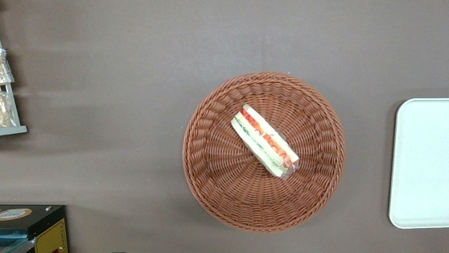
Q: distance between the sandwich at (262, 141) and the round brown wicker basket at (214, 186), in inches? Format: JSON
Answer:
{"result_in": 6.0}
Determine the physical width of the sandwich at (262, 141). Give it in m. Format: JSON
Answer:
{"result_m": 0.053}
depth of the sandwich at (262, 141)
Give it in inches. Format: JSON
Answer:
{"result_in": 20.4}
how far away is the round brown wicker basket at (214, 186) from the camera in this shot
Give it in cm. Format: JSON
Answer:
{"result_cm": 60.8}
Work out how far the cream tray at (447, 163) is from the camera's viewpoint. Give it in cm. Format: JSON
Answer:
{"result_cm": 62.7}
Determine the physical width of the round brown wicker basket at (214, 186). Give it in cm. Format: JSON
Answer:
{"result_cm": 29.1}
